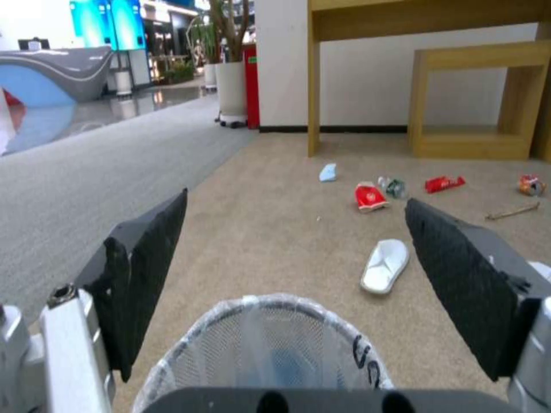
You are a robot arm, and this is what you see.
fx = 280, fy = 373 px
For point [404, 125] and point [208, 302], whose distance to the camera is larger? Point [404, 125]
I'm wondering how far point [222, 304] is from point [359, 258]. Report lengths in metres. 0.65 m
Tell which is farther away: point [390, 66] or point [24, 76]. Point [24, 76]
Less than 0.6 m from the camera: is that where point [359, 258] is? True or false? False
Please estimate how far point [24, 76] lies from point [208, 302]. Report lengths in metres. 6.71 m
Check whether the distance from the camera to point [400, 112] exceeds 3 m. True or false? False
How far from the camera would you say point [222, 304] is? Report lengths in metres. 0.35 m
